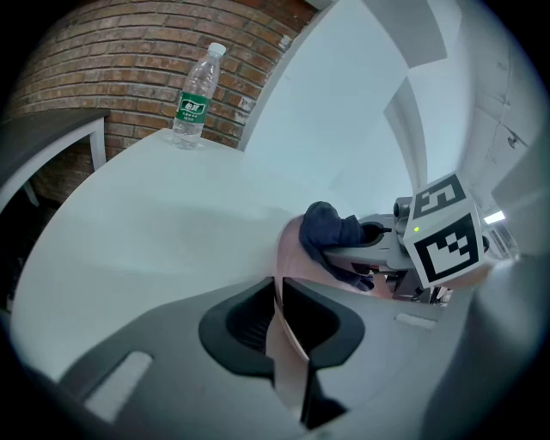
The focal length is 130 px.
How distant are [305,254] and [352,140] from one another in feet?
1.738

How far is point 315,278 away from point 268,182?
0.791ft

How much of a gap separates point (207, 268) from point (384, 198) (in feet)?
5.251

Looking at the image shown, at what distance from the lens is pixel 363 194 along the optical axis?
38.97 inches

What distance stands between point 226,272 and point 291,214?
0.587 ft

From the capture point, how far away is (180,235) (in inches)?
4.79

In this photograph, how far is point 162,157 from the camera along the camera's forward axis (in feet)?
0.599

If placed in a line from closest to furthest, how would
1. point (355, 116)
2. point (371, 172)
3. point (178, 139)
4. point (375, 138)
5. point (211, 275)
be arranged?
1. point (211, 275)
2. point (178, 139)
3. point (355, 116)
4. point (375, 138)
5. point (371, 172)

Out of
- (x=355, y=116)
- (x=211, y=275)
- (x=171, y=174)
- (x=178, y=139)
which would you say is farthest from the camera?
(x=355, y=116)

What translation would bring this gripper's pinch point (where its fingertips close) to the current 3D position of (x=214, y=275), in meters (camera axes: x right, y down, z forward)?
(-0.070, 0.006, 0.005)

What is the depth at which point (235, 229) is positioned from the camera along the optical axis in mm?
170

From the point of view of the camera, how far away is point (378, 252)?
12.2 cm

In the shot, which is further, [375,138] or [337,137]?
[375,138]

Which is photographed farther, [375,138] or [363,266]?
[375,138]

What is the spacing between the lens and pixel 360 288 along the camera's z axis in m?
0.179

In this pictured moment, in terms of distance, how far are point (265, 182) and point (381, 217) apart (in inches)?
9.87

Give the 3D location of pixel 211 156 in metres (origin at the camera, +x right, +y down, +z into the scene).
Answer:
(-0.153, -0.141, 0.271)

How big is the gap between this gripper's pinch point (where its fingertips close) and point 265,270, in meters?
0.046

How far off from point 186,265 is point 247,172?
0.249m

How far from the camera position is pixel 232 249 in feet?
0.480

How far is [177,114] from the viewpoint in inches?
7.04

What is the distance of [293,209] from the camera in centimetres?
28.7

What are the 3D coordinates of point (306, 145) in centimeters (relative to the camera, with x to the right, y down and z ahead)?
(10.6, -25.5, 42.7)

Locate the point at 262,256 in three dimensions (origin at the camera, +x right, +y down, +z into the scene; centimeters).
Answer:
(-1.8, 5.2, 16.1)

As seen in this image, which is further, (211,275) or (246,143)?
(246,143)

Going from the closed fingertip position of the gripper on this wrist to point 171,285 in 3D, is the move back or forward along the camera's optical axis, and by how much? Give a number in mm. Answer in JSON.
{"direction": "back", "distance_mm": 23}

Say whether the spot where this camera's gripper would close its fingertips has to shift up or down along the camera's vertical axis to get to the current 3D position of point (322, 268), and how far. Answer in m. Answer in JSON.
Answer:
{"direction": "down", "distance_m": 0.025}
